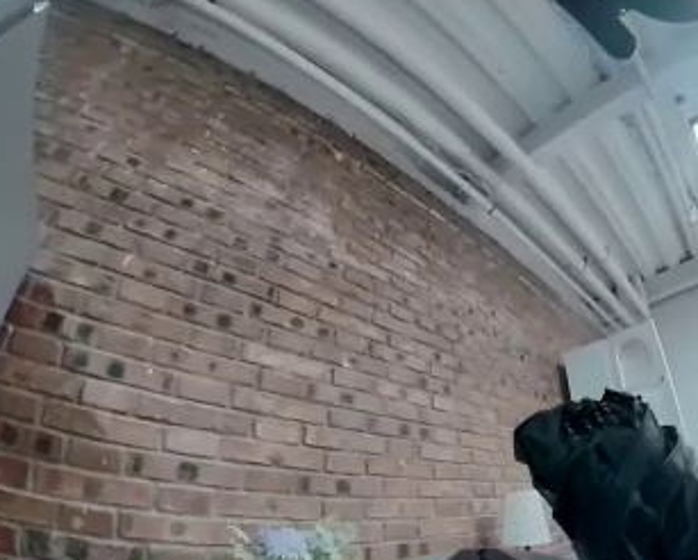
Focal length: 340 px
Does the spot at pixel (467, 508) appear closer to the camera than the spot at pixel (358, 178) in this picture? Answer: yes
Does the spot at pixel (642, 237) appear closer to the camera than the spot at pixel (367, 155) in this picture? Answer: no
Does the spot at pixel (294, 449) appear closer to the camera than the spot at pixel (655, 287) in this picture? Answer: yes
